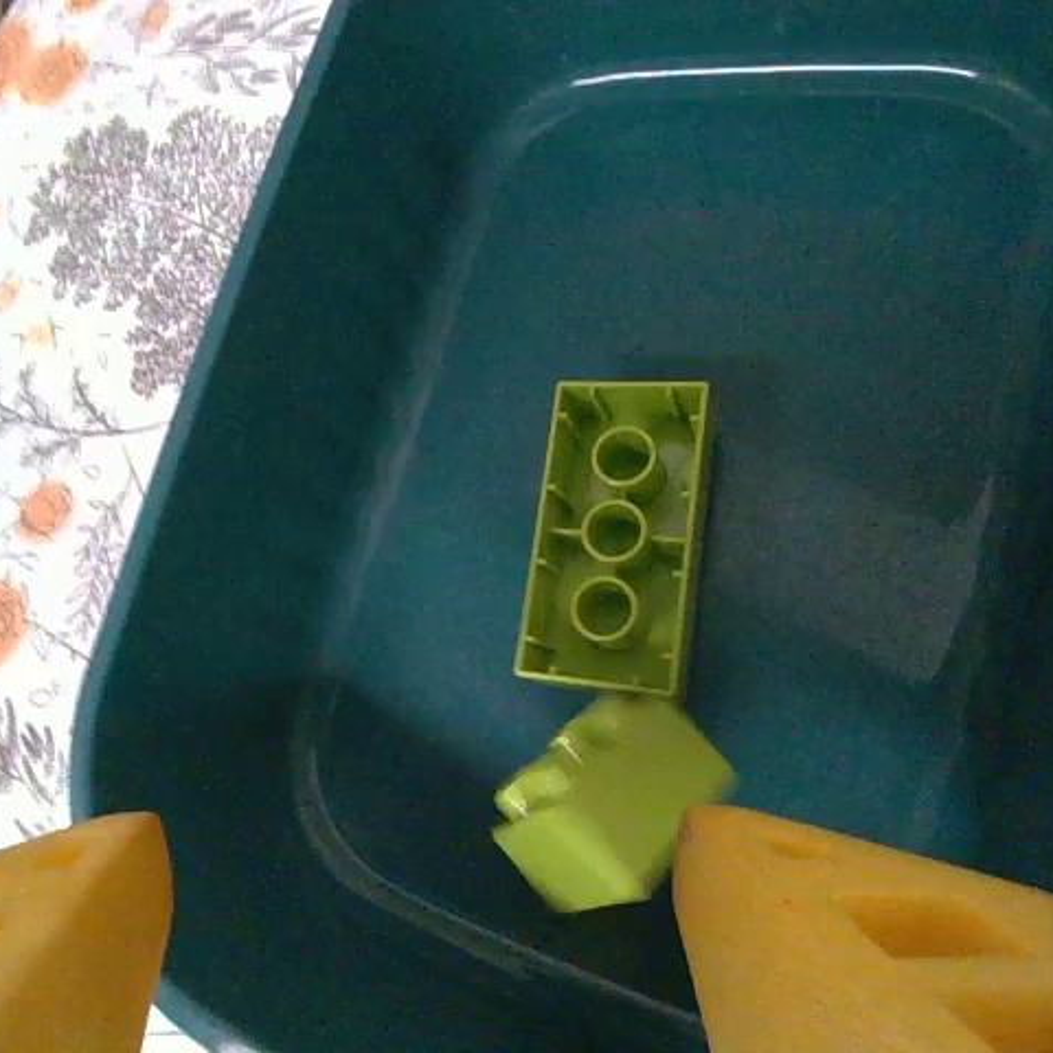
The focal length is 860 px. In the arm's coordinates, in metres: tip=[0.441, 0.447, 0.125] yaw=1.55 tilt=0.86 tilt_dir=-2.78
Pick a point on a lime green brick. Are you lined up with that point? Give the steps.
Lime green brick: at (593, 810)
Where the gripper would land if it went straight down: (552, 844)
Error right in the picture ≈ 0.007 m
Error up in the picture ≈ 0.006 m
Picture right, in the arm's axes = (cos(yaw), sin(yaw)) = (cos(1.55), sin(1.55)) = (0.021, 1.000)
Picture up, in the arm's axes = (-sin(yaw), cos(yaw)) = (-1.000, 0.021)
Move = error right × picture right + error up × picture up = 0.007 × (0.021, 1.000) + 0.006 × (-1.000, 0.021) = (-0.006, 0.007) m
Target = tip + move = (0.441, 0.447) + (-0.006, 0.007) = (0.435, 0.454) m
Length of the move = √((-0.006)² + 0.007²) = 0.009 m
Lined up (within 0.02 m)? 0.009 < 0.02, so yes
